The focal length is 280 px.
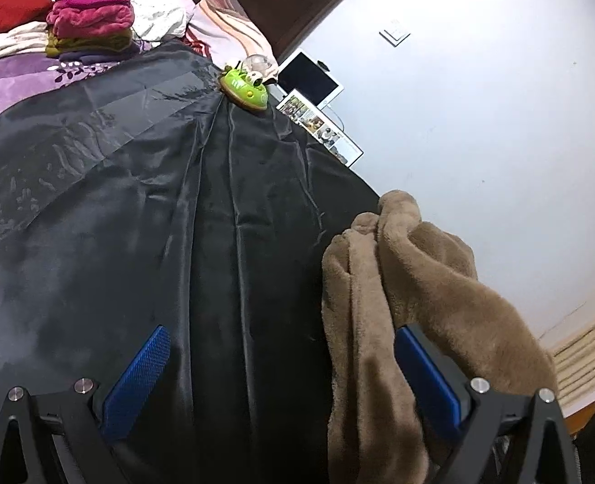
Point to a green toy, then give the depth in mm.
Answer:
[244, 88], 310 mm

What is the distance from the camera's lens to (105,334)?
0.333 feet

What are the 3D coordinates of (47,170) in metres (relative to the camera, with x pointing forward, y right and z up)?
(0.114, -0.150, 0.044)

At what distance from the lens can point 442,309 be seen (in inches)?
5.32

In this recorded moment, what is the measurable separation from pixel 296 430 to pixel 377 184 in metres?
1.040

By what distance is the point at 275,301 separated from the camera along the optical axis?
187 mm

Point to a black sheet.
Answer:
[151, 209]

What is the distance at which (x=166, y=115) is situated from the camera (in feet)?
0.719

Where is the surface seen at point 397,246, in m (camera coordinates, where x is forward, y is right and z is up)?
(0.175, 0.066, -0.003)

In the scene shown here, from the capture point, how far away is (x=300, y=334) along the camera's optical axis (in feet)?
0.606

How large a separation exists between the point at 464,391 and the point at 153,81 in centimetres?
34.5

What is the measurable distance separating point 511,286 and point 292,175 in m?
1.238

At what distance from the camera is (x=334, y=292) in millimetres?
189

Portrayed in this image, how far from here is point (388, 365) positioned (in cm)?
13.3

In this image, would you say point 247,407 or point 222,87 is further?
point 222,87

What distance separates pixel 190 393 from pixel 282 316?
0.278 ft

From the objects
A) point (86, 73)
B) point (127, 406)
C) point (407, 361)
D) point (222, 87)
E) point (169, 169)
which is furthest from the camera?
point (86, 73)

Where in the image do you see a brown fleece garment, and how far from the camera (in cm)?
(419, 300), 14.8 cm

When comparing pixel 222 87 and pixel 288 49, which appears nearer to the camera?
pixel 222 87

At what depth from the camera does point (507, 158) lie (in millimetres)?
810
